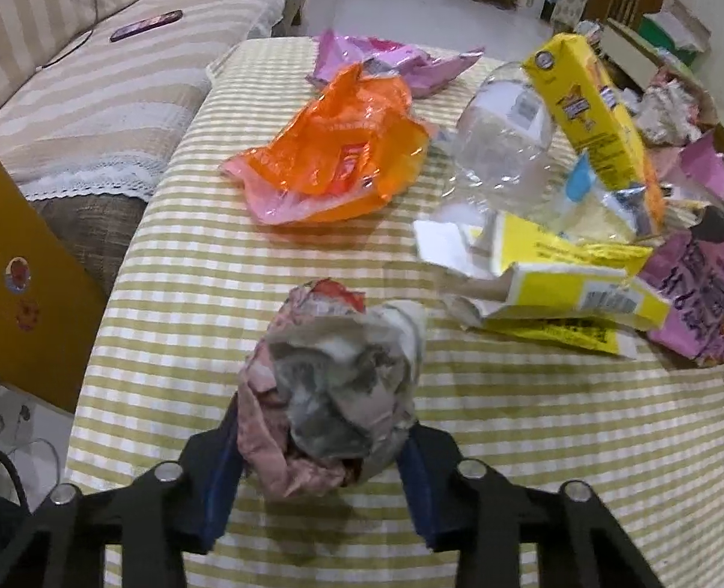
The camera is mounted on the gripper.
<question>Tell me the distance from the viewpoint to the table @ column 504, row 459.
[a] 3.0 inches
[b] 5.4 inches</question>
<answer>b</answer>
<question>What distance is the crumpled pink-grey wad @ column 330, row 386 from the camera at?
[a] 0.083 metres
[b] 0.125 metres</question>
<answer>a</answer>
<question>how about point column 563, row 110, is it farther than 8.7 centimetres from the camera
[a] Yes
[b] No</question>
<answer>a</answer>
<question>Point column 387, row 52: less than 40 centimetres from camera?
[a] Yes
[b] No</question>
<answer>a</answer>
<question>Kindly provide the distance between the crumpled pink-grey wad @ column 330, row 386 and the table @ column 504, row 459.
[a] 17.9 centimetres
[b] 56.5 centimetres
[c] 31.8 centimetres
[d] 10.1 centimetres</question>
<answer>d</answer>
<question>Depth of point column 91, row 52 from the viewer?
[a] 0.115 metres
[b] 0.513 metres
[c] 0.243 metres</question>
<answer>b</answer>
